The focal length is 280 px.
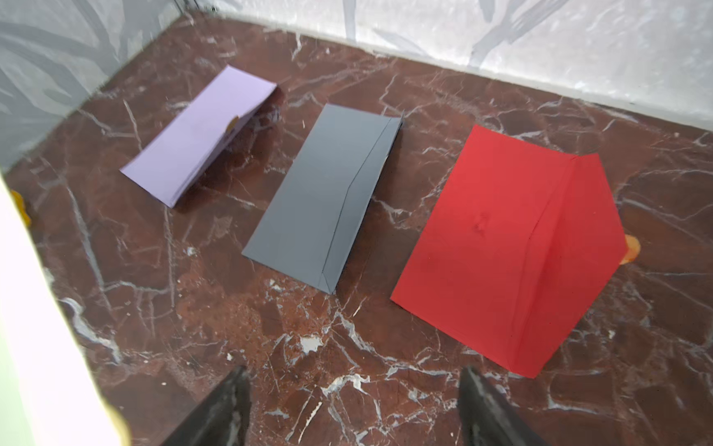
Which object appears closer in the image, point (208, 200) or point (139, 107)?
point (208, 200)

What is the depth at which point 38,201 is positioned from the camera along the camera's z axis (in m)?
0.38

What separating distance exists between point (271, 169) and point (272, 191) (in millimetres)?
31

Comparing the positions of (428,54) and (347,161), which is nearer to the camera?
(347,161)

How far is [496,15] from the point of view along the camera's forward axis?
34.3cm

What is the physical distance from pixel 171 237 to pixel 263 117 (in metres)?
0.19

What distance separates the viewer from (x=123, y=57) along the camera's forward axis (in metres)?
0.53

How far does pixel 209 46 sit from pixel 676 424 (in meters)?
0.71

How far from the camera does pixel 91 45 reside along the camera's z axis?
48.0 cm

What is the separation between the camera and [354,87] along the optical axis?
1.279 feet

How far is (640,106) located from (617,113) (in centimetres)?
4.3

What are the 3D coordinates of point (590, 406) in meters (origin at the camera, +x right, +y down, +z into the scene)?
(0.178, 0.130, 0.216)

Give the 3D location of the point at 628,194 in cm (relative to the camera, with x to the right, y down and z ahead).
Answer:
(27.0, -2.7, 28.0)

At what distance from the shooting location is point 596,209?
251mm

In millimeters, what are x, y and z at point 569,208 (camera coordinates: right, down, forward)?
(207, -13, 273)

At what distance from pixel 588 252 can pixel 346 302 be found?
212 mm

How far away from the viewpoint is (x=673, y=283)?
24.3cm

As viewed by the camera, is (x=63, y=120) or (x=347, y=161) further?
(x=63, y=120)

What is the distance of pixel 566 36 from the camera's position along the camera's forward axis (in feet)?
1.07

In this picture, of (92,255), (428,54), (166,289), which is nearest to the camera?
(166,289)

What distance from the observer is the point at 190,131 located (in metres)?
0.39

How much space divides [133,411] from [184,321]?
79 mm

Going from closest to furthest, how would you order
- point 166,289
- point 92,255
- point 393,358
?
point 393,358, point 166,289, point 92,255
